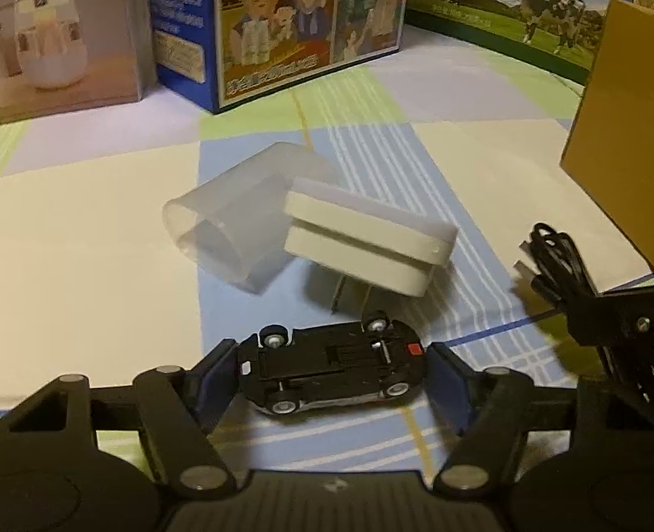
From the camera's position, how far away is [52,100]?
0.912 ft

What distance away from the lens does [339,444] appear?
0.477 feet

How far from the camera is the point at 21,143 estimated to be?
0.854 feet

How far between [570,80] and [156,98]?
415 mm

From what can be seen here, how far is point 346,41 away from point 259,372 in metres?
0.30

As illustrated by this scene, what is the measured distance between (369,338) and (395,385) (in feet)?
0.06

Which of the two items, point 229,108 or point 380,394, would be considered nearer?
point 380,394

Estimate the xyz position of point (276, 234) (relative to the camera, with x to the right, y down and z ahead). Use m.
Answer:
(-0.021, -0.013, 0.183)

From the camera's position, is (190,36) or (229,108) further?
(229,108)

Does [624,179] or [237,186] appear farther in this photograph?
[624,179]

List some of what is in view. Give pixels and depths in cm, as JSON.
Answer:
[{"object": "humidifier box", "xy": [55, 0], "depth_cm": 22.5}, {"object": "white plug-in night light", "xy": [368, 245], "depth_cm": 14.8}, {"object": "small black toy car", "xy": [329, 365], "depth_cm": 14.0}, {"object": "translucent plastic cover", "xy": [227, 228], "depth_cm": 17.4}]

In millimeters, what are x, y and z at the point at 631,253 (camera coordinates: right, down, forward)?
(180, -5, 221)

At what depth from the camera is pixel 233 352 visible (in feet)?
0.45

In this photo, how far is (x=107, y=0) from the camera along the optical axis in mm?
239

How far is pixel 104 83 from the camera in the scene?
0.28 m

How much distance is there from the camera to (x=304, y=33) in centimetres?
30.3

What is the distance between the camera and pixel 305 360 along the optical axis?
5.58 inches

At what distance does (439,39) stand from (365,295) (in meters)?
0.39
